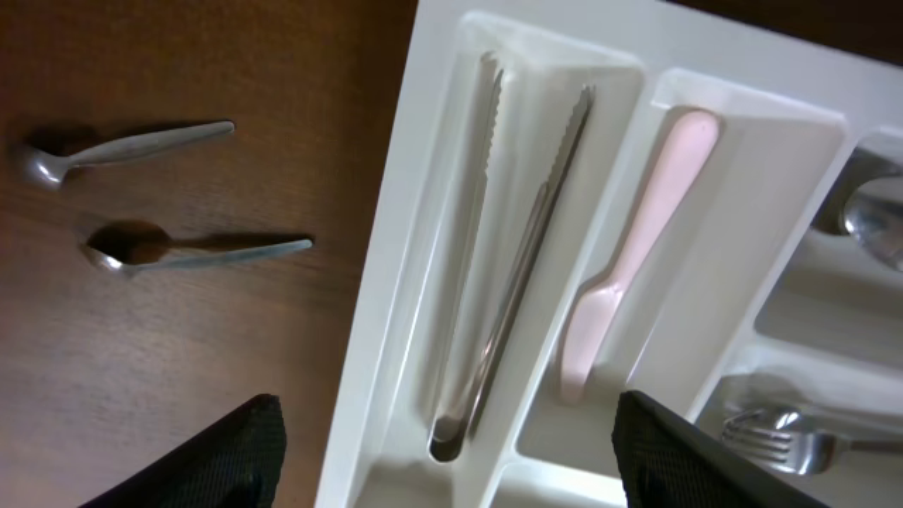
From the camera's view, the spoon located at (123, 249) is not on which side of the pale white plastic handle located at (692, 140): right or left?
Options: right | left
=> right
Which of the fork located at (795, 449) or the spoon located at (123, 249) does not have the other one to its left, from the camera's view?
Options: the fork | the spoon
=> the spoon
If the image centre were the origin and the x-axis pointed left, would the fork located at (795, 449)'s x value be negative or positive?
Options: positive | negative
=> negative
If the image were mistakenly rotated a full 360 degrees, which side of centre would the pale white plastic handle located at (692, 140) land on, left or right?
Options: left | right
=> right
